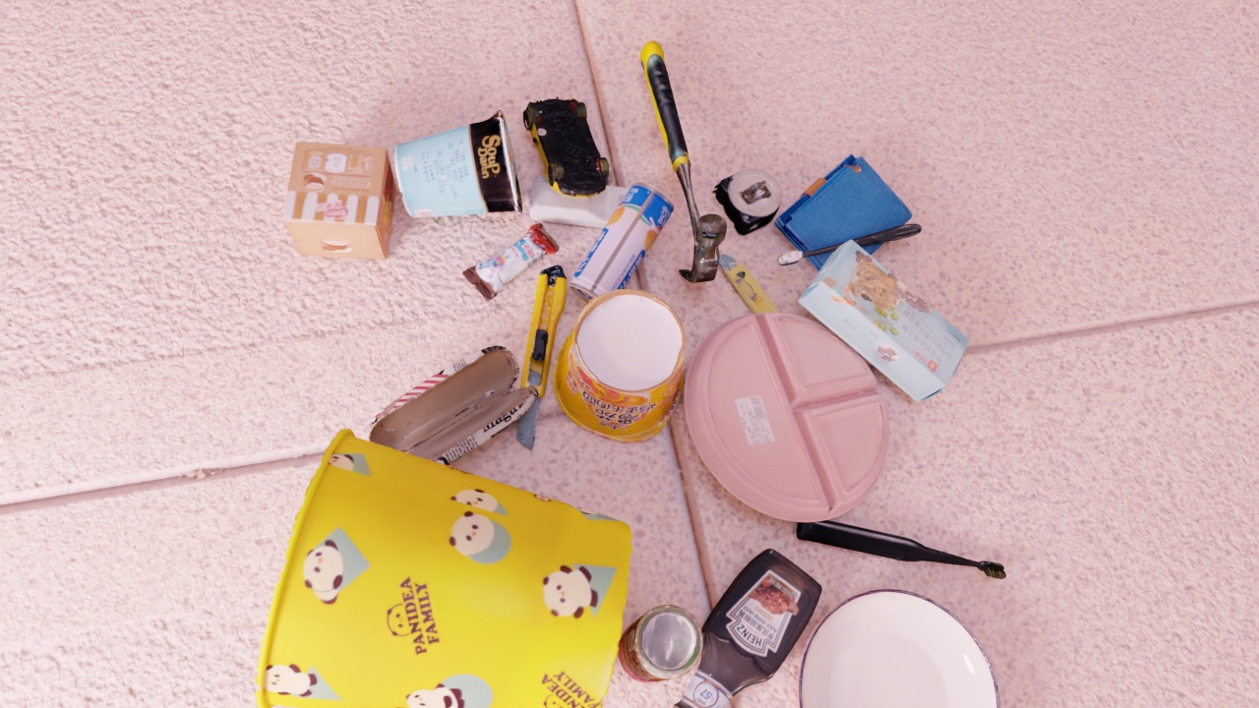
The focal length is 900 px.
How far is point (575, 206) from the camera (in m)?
0.99
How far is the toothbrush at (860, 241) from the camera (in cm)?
99.4
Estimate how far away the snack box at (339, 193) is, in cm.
94.5
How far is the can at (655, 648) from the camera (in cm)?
78.6
